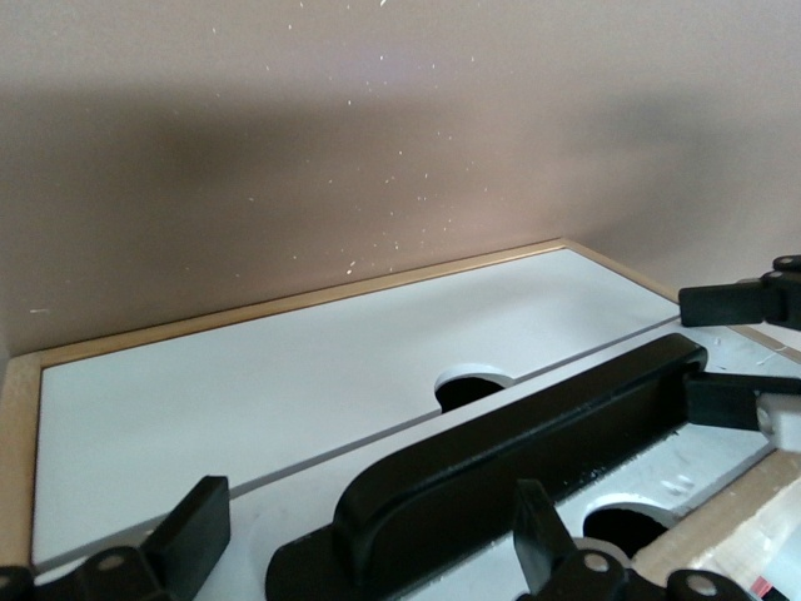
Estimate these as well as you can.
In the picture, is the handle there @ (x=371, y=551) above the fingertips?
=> No
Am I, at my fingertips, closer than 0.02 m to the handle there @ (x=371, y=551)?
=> No
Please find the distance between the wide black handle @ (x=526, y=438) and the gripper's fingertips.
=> 5.4 cm
